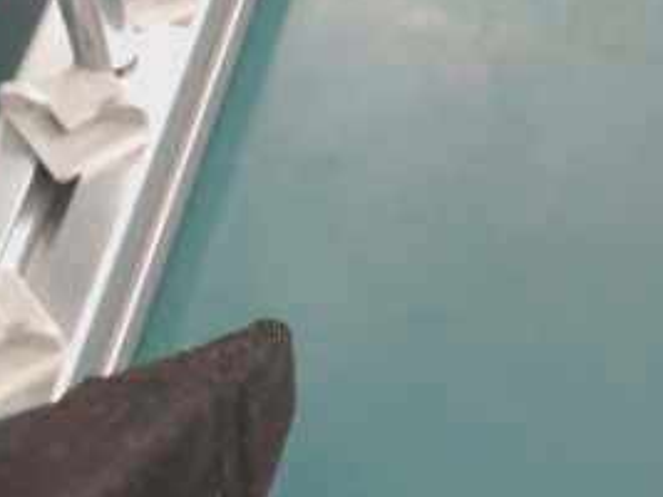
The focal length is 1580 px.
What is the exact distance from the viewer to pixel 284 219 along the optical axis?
12.12 inches

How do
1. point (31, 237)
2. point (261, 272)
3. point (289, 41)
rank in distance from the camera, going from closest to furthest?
point (31, 237) → point (261, 272) → point (289, 41)

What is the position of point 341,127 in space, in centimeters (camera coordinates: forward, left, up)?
(32.0, -0.2, 2.4)

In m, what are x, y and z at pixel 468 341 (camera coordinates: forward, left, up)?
(0.292, -0.025, -0.017)

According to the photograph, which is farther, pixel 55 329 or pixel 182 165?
pixel 182 165

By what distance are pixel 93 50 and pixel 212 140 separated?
0.136 feet

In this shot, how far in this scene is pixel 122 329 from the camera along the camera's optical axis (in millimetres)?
280

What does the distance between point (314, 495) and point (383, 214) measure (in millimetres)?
60

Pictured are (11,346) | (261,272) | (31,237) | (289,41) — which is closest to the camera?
(11,346)

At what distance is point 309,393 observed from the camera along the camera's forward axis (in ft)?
0.943

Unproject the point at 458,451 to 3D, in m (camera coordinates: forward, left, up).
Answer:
(0.280, -0.023, -0.036)

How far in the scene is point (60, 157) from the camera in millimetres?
277

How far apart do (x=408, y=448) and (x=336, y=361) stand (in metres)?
0.022

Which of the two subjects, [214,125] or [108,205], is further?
[214,125]

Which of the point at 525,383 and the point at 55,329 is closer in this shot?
the point at 55,329

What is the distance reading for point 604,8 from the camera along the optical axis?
33.5 cm

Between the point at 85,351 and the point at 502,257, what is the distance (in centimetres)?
8.4

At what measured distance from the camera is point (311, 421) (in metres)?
0.284

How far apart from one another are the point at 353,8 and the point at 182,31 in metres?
0.054

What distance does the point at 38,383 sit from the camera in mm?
254

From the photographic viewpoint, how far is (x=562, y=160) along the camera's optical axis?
1.031 ft

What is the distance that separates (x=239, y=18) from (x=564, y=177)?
7.3 cm

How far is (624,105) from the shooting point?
12.63 inches
